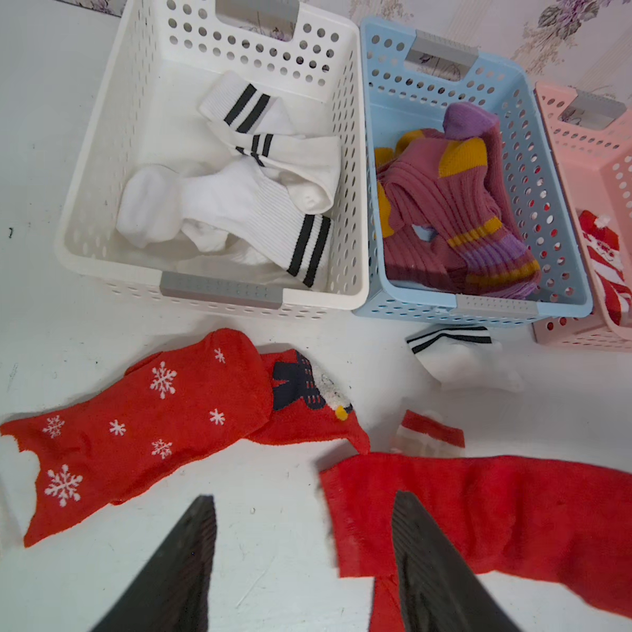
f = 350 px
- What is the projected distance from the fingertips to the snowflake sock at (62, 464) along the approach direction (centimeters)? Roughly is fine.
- Approx. 11 centimeters.
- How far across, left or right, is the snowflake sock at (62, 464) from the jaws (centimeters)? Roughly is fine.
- 17 centimeters to the left.
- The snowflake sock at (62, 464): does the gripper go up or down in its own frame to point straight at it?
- Down.
